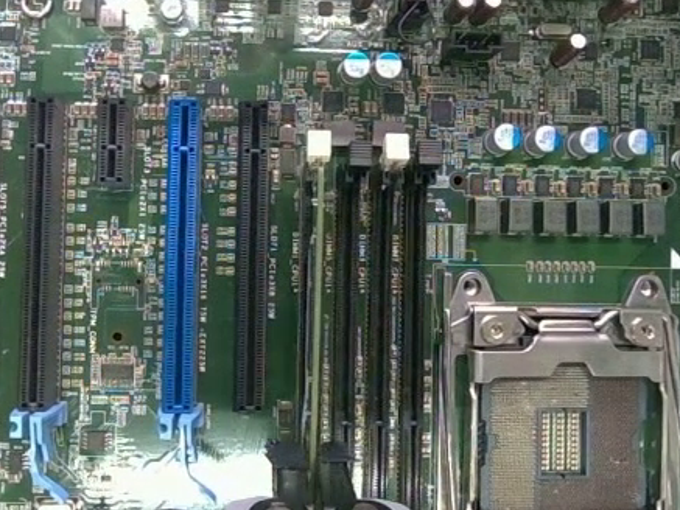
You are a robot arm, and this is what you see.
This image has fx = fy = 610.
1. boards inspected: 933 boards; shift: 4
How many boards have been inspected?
933 boards
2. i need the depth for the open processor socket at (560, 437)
~19.5 centimetres.
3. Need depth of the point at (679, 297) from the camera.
~20.3 centimetres.
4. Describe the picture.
A close view from above of a green computer motherboard with black and blue expansion slots, memory slots, a metal-framed processor socket and a dark gripper at the bottom edge.
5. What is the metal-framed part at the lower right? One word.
Socket
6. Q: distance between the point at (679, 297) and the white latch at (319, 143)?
~12.5 centimetres.
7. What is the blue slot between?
The long blue slot is between black slots on its left and right.
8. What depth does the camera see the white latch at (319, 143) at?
~16.8 centimetres.
